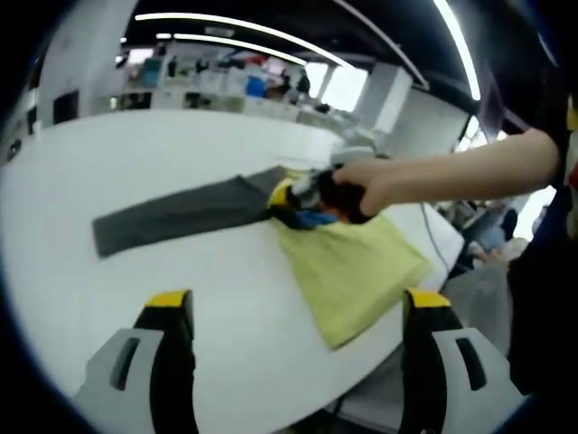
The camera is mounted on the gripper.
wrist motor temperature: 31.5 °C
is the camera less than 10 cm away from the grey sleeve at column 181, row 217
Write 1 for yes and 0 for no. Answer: 0
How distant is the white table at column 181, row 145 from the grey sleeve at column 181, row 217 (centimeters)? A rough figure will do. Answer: 32
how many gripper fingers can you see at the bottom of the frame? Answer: There are two gripper fingers in view.
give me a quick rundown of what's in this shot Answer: A wrist-camera view of a white table with a yellow-green and dark grey garment on it, a person's arm reaching in from the right holding a device, and a cluttered workspace behind.
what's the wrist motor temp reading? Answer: 31.5 °C
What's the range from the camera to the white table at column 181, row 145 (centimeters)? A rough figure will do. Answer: 47
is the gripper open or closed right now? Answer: Open, jaws wide apart
